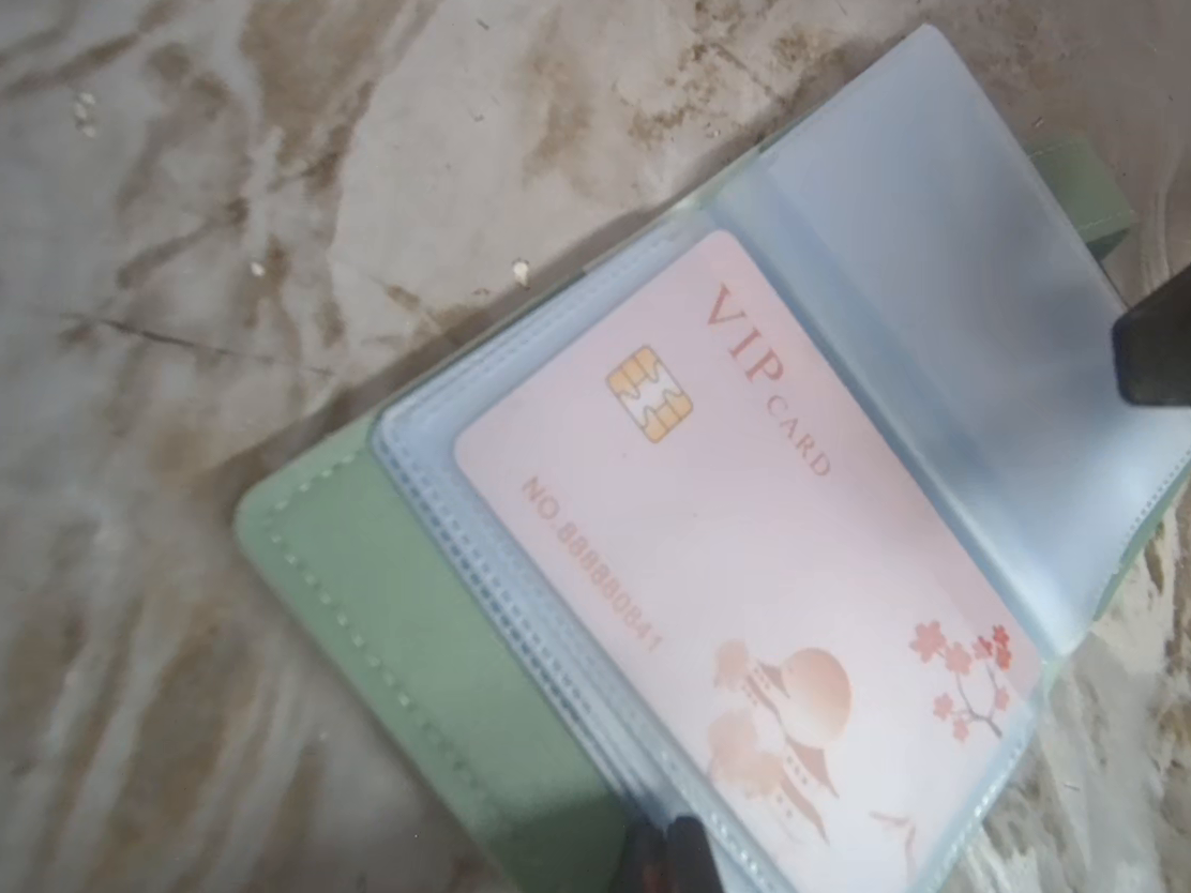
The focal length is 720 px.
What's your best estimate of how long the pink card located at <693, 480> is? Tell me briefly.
The physical length of the pink card located at <693, 480> comes to roughly 8.6 centimeters.

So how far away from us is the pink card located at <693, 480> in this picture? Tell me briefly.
The camera sees the pink card located at <693, 480> at a depth of 10.2 centimeters.

